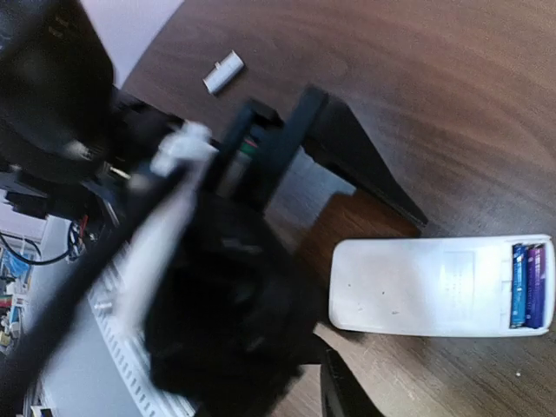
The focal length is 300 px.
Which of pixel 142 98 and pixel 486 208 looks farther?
pixel 142 98

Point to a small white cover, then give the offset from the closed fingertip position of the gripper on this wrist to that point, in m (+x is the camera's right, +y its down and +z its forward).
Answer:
(224, 72), offset (-0.065, -0.201, 0.204)

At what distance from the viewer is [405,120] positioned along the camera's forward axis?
187 mm

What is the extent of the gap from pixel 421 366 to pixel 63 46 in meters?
0.221

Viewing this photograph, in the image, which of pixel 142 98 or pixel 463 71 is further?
pixel 142 98

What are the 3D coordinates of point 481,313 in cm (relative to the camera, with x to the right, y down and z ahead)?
(10.4, 5.5, 12.2)

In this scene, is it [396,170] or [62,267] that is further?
[62,267]

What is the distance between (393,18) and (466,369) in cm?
27.2

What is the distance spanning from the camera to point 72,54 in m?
0.069

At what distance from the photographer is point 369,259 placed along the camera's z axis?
6.31 inches

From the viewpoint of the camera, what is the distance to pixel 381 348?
0.158 metres

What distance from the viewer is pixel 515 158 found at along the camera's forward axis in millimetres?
142

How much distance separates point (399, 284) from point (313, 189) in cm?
9.3

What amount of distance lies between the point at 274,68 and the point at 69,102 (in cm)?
21.9

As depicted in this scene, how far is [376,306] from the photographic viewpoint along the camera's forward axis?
151mm

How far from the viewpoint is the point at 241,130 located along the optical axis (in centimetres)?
10.9

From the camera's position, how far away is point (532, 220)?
0.130 m

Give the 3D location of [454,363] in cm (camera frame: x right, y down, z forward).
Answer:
(9.9, 9.0, 13.3)
